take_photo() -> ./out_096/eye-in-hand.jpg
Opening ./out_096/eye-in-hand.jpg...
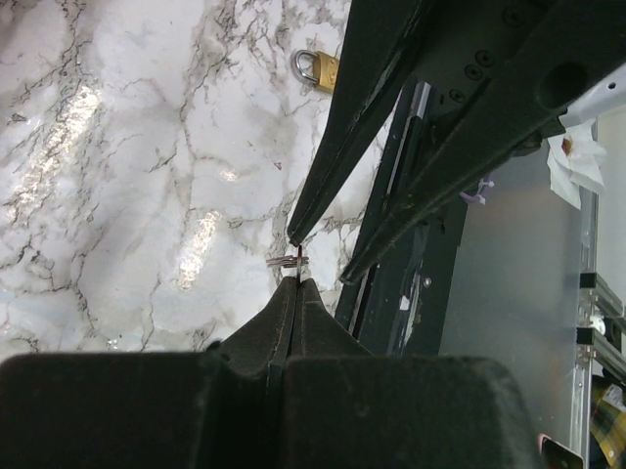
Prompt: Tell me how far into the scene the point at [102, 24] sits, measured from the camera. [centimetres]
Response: Roughly 26.3 centimetres.

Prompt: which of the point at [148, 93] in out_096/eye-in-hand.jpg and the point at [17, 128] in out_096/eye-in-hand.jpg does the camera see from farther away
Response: The point at [148, 93] in out_096/eye-in-hand.jpg is the farther one.

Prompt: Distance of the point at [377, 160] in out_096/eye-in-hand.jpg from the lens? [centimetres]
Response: Roughly 42.1 centimetres from the viewpoint.

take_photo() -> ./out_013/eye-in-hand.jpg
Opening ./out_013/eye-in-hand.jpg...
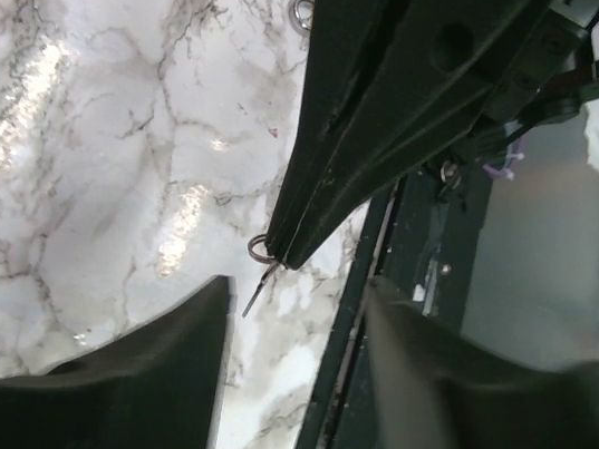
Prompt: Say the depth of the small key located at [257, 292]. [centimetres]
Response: About 30.7 centimetres from the camera.

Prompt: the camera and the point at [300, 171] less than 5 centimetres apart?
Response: No

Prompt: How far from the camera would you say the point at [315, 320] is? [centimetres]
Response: It's 33.6 centimetres away.

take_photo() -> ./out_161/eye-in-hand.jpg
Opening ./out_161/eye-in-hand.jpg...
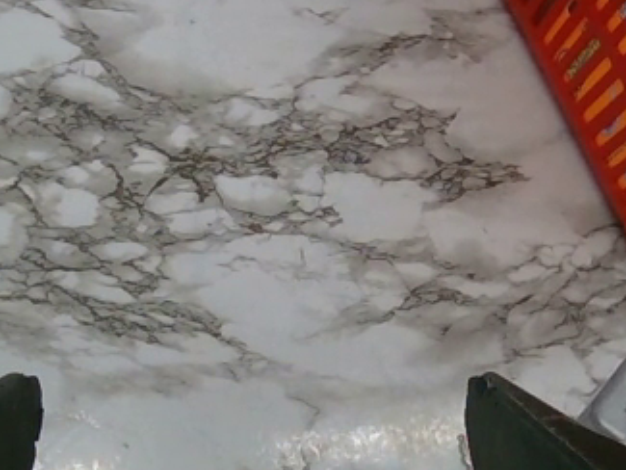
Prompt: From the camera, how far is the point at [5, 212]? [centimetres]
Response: 35.8 centimetres.

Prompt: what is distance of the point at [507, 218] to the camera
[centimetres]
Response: Looks like 43.6 centimetres.

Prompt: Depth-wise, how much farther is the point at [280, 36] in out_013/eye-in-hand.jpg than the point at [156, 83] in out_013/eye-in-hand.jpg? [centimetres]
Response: The point at [280, 36] in out_013/eye-in-hand.jpg sits 6.2 centimetres further back.

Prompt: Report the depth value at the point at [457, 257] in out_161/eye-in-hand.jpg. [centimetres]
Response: Estimated at 41.7 centimetres.

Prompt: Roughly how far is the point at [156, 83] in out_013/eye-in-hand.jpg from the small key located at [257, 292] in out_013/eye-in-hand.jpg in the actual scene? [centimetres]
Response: It comes to 15.3 centimetres.

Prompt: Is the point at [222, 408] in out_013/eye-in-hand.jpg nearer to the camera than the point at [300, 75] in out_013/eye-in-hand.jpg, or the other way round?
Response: That would be the point at [222, 408] in out_013/eye-in-hand.jpg.

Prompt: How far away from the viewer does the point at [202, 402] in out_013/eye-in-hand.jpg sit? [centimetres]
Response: 10.5 centimetres from the camera.

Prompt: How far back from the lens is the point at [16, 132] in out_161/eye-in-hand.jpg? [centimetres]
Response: Maybe 37.6 centimetres.

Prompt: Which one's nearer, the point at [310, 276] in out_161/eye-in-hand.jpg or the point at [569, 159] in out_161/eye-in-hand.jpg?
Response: Closer: the point at [310, 276] in out_161/eye-in-hand.jpg

